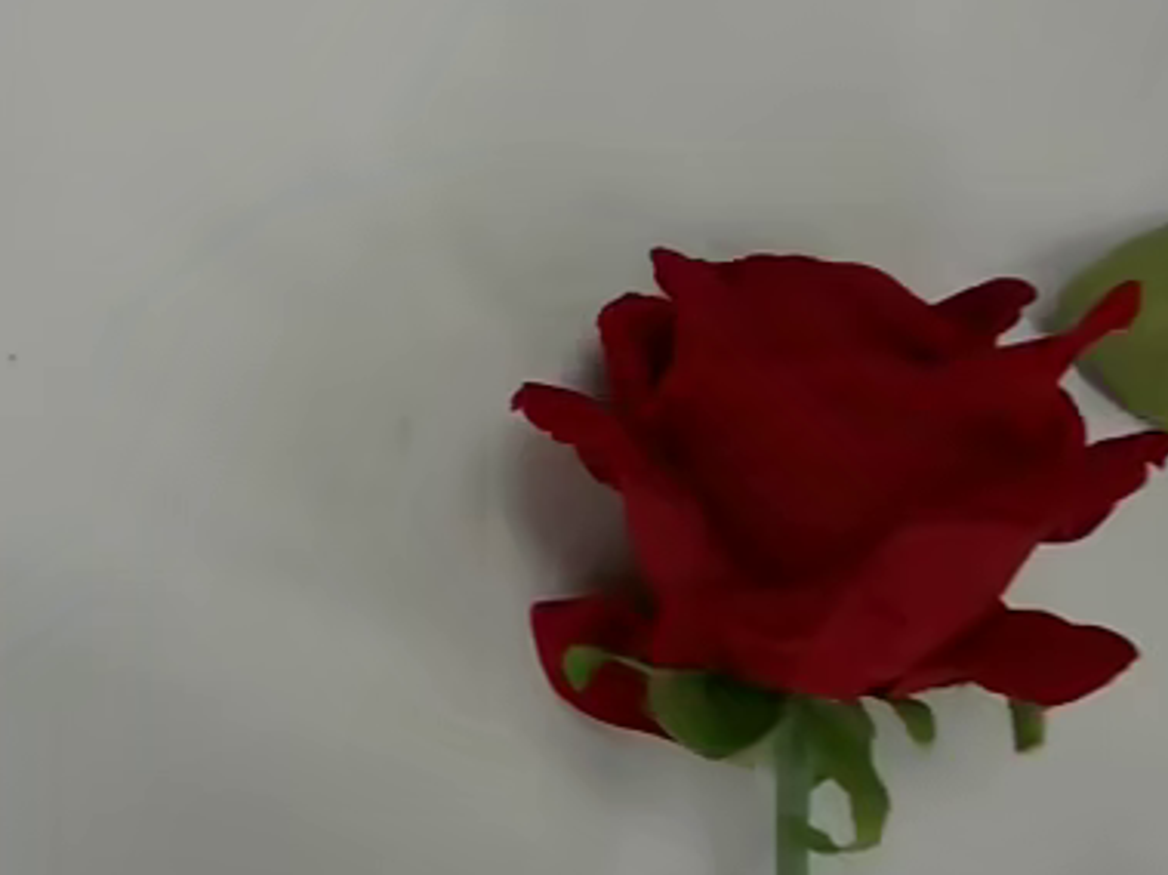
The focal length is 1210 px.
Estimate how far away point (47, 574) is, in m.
0.181
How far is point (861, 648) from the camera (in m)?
0.149
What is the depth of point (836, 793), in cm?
22.2
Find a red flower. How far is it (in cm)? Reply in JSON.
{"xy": [775, 469], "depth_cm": 14.4}
